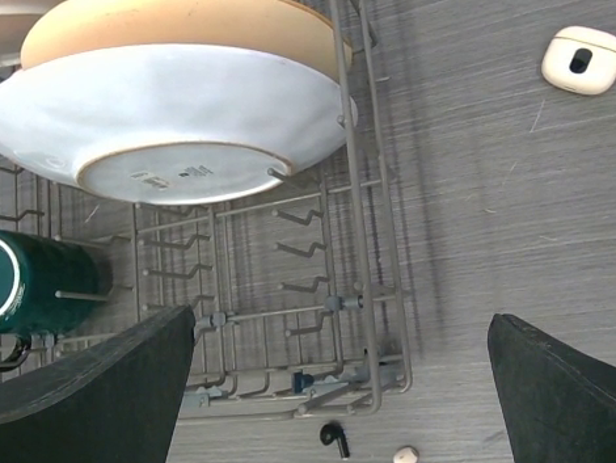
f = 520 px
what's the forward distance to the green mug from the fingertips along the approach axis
6.1 in
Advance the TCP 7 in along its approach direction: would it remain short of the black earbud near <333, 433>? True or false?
false
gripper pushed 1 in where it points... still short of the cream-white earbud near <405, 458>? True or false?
true
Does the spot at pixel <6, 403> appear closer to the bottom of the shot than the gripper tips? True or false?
true
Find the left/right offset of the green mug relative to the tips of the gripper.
left by 10.1 in
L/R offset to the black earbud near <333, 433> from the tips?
left by 0.4 in
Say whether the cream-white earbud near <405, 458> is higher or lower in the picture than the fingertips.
lower
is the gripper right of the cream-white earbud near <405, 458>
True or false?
false
